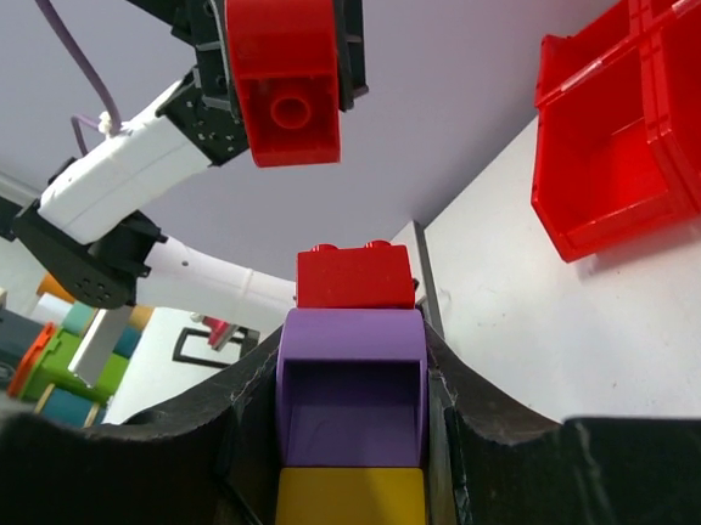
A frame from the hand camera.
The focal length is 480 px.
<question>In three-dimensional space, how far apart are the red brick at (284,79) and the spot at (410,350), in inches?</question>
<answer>3.9 inches.</answer>
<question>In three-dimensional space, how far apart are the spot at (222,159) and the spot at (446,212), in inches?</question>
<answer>17.3 inches.</answer>
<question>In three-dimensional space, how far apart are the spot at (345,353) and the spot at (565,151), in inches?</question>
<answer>18.0 inches.</answer>
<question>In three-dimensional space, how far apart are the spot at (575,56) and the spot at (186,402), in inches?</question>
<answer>25.3 inches.</answer>
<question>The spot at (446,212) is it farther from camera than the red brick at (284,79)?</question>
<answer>Yes.</answer>
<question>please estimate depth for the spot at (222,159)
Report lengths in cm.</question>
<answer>38.4 centimeters.</answer>
